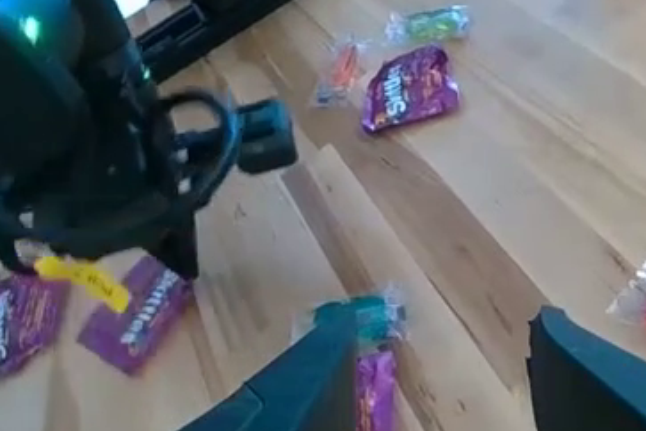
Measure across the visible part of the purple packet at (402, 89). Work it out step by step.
Real size ≈ 6.2 cm
Edges: (368, 100), (449, 75)
Apparent size = √((449 − 368)² + (100 − 75)²) = 85 px
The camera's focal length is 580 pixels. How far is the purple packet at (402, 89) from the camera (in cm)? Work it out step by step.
Distance from the camera = focal length × real size / apparent size = 580 × 6.2 / 85 = 42.3 cm
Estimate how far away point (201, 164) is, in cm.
31.6
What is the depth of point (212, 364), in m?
0.345
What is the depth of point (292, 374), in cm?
7.7
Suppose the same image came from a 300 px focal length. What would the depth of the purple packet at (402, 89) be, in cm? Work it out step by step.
Distance from the camera = focal length × real size / apparent size = 300 × 6.2 / 85 = 21.9 cm
